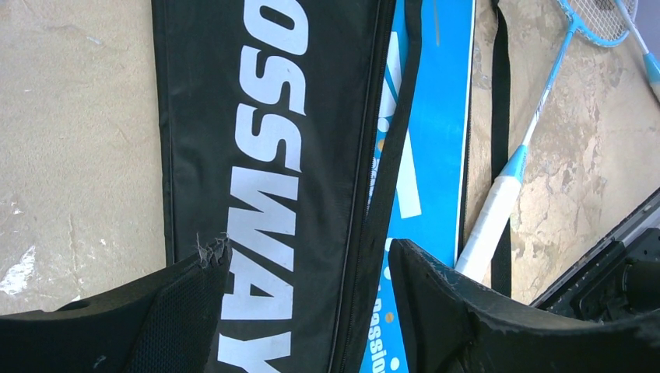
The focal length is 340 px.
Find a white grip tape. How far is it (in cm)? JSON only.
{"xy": [475, 258], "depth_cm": 30.3}
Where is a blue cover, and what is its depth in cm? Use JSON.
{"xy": [427, 200], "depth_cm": 31.0}
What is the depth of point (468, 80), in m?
0.338
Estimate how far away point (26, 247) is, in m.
0.204
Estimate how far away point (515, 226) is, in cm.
36.6
